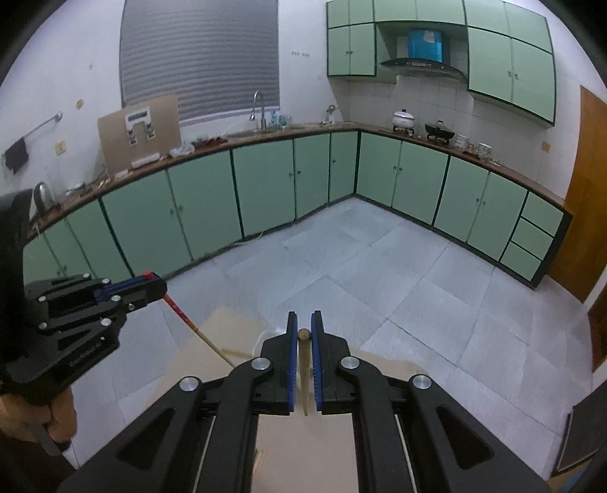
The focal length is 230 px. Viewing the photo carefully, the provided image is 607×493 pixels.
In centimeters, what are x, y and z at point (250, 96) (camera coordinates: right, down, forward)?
(-47.3, -145.2, 168.3)

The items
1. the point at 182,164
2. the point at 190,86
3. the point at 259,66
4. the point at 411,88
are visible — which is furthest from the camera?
the point at 411,88

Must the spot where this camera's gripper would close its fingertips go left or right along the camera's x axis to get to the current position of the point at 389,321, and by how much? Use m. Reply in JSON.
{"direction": "right", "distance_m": 0.480}

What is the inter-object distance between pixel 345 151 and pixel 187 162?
1.479m

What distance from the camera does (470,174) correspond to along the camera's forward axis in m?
1.421

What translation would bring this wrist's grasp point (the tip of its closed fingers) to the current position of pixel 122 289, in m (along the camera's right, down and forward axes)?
(-0.133, -0.014, 0.002)

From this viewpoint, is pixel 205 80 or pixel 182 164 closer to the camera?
pixel 182 164

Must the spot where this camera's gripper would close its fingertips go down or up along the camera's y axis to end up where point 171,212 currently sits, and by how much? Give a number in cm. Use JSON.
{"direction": "up", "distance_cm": 32.0}

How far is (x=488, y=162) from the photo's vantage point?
1.326 metres

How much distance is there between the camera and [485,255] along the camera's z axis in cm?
160.4

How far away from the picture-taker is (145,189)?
3.529 feet

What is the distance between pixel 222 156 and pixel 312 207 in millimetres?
994

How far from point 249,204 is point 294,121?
116.1 centimetres

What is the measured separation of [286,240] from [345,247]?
18.30 inches

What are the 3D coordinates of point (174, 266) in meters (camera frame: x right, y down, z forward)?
(-0.899, 0.057, 1.444)

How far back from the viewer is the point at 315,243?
1.792 metres

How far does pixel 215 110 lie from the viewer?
5.105ft

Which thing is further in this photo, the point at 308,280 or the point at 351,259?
the point at 351,259

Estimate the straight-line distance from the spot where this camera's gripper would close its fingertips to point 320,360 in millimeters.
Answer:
43

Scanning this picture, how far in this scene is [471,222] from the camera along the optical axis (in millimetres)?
1597

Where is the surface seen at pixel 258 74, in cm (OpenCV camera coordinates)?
(-40.5, -166.0, 159.5)

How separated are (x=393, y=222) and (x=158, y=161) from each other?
6.513 feet

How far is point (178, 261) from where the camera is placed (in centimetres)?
145.6

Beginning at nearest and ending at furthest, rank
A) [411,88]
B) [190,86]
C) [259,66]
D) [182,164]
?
1. [182,164]
2. [190,86]
3. [259,66]
4. [411,88]

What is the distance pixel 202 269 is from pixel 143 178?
76.7 centimetres

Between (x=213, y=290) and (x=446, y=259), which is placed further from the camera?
(x=446, y=259)

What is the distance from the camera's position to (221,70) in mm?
1368
